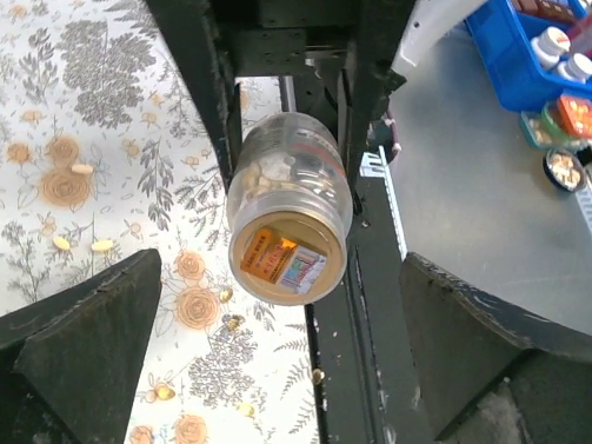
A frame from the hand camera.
Find the distance between point 489,302 and the camera.
A: 21 cm
B: 10 cm
Answer: B
Looking at this photo, what's the depth of point 71,408?
A: 28 cm
B: 9 cm
C: 50 cm
D: 16 cm
Answer: B
Range to point 445,436?
A: 11 cm
B: 8 cm
Answer: A
how far between point 489,302 and point 237,161
A: 2 cm
B: 4 cm
C: 15 cm
D: 8 cm
Answer: C
Hey, which is nearer the camera, point 237,161 or point 370,392?
A: point 370,392
B: point 237,161
Answer: B
Judge whether point 330,331 lies more than 20 cm away from the camera.
A: No
B: Yes
Answer: B
